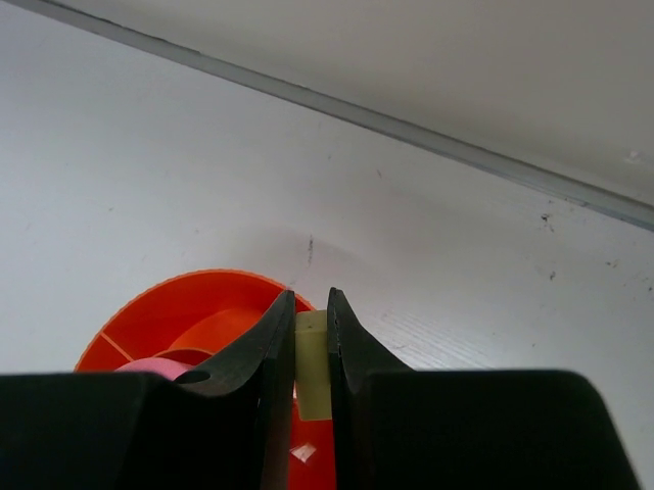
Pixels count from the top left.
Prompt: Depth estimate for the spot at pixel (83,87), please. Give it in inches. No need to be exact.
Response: Somewhere near 16 in.

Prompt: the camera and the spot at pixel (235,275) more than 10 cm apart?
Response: Yes.

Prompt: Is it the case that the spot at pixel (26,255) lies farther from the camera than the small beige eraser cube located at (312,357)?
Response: Yes.

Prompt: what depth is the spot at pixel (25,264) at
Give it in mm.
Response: About 338 mm.

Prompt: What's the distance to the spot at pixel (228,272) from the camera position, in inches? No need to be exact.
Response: Roughly 8 in from the viewpoint.

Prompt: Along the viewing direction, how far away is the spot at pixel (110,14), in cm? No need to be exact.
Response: Somewhere near 44 cm.

